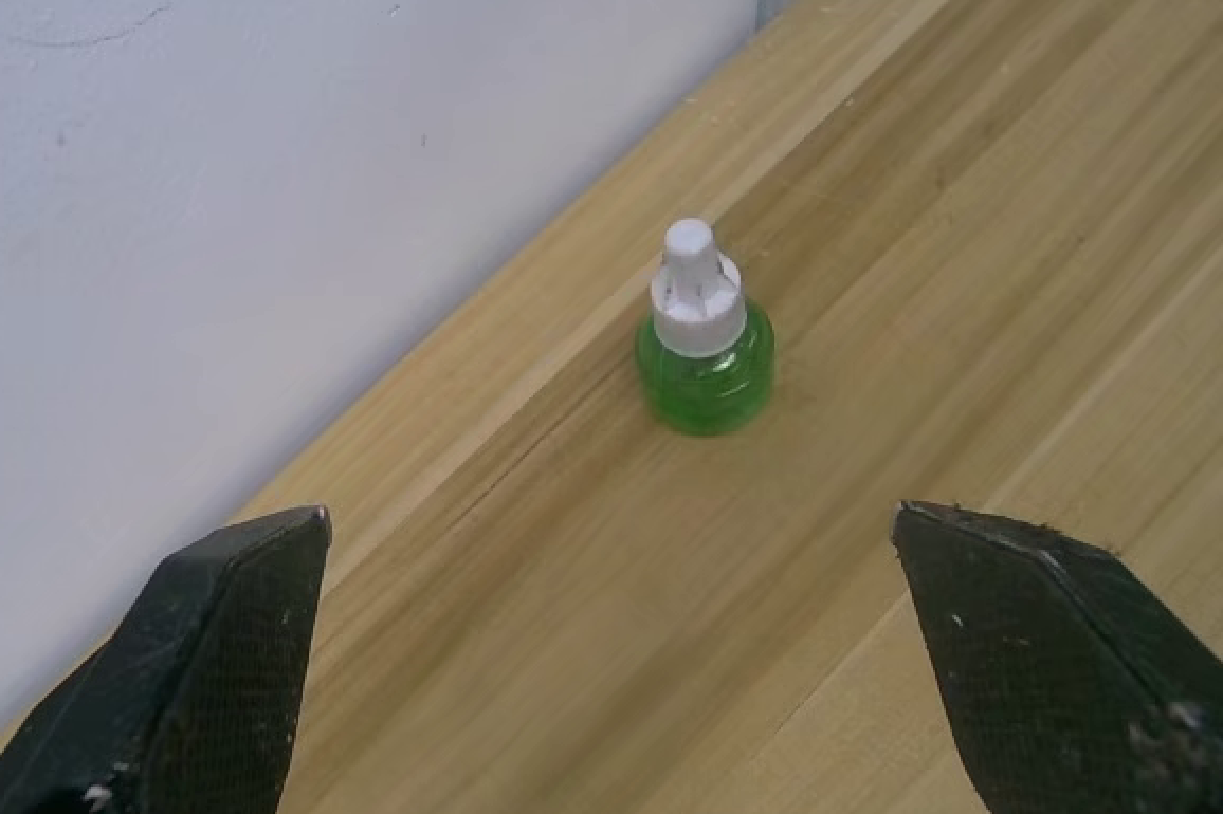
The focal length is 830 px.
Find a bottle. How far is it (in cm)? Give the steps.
Pixel: (703, 343)
Opposite edges: (642, 327), (771, 327)
Size in pixels = 771 − 642 = 129 px
True size ≈ 4.3 cm
Depth = focal length × true size ÷ size in pixels = 830 × 4.3 ÷ 129 = 27.7 cm
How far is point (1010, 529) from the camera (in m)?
0.08
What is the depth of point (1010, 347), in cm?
28.0
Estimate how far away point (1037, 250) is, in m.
0.29
